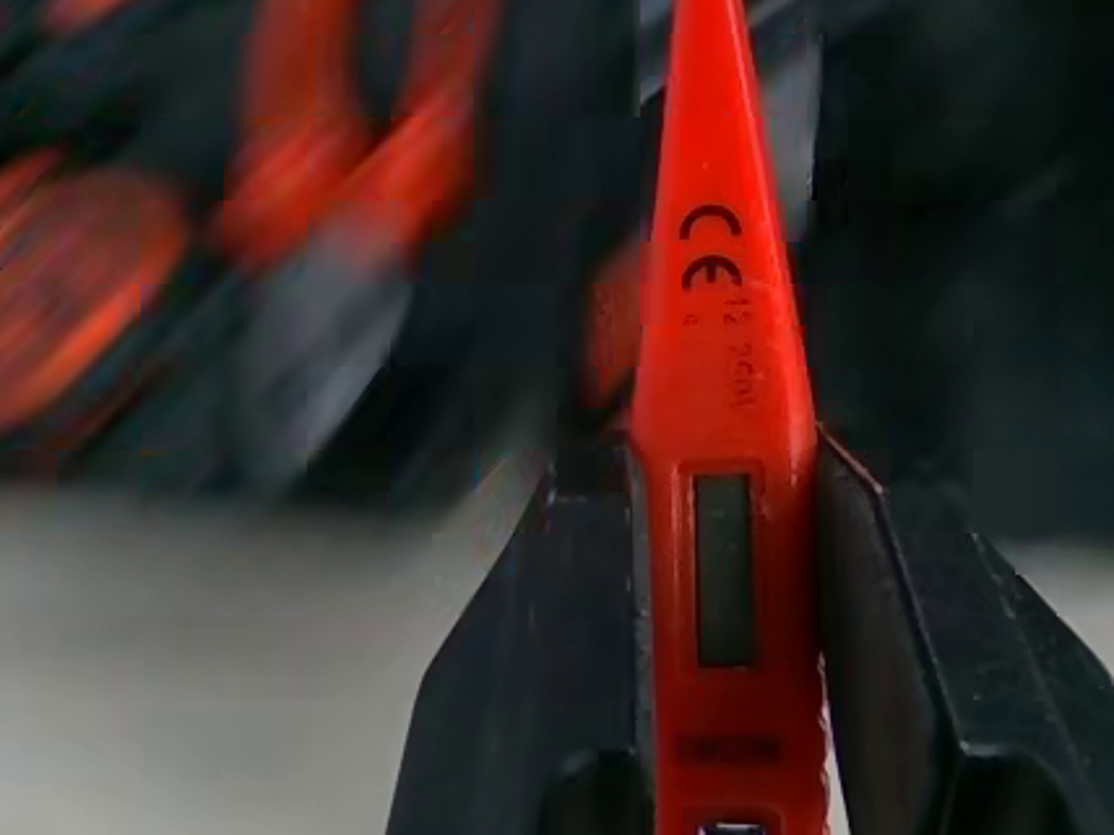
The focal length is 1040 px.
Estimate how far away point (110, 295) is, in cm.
20.1
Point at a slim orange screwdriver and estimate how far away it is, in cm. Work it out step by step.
Pixel: (714, 386)
Opposite edges: (632, 401), (811, 394)
Span in pixels = sqrt((811 - 632)^2 + (401 - 394)^2) = 179 px
True span: about 1.6 cm
Depth = focal length * true span / span in pixels = 1040 * 1.6 / 179 = 9.3 cm
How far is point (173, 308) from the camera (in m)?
0.200
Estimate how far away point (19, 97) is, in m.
0.220
